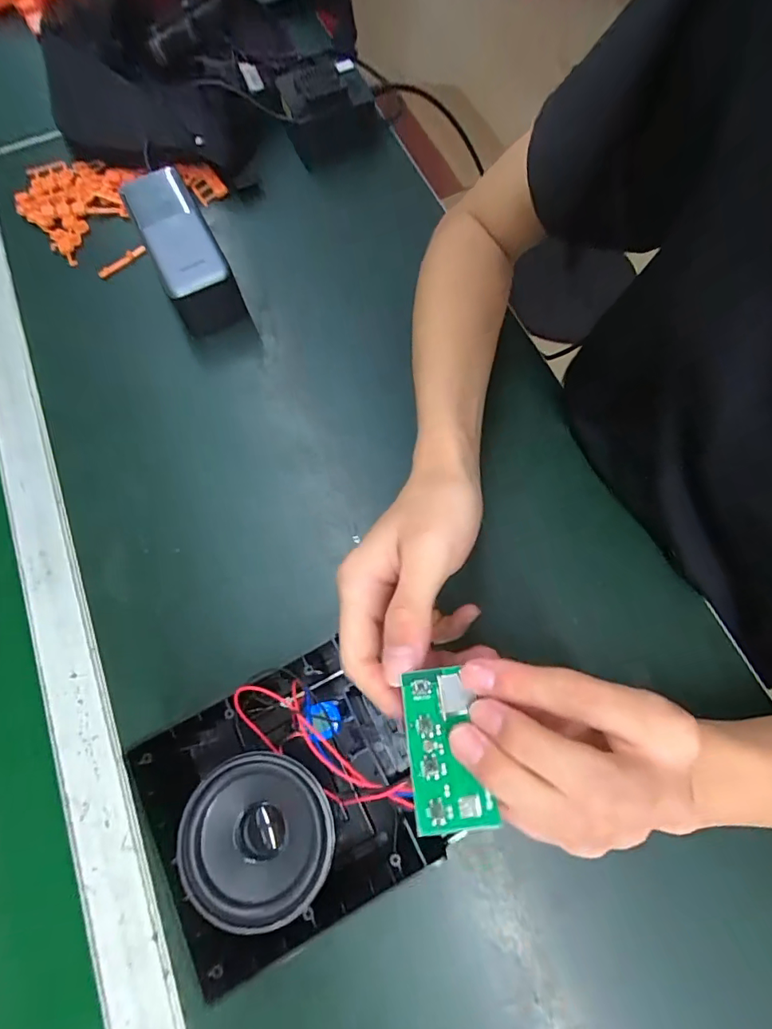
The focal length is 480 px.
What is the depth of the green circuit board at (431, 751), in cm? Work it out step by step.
Edges: (433, 668), (461, 833)
True size ≈ 6.3 cm
Size in the image = √((461 - 433)² + (833 - 668)²) = 167 px
Distance from the camera = focal length · true size / size in the image = 480 · 6.3 / 167 = 18.1 cm
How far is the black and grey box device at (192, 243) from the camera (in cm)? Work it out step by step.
Edges: (145, 174), (223, 330)
True size ≈ 14.8 cm
Size in the image = √((223 - 145)² + (330 - 174)²) = 174 px
Distance from the camera = focal length · true size / size in the image = 480 · 14.8 / 174 = 40.8 cm
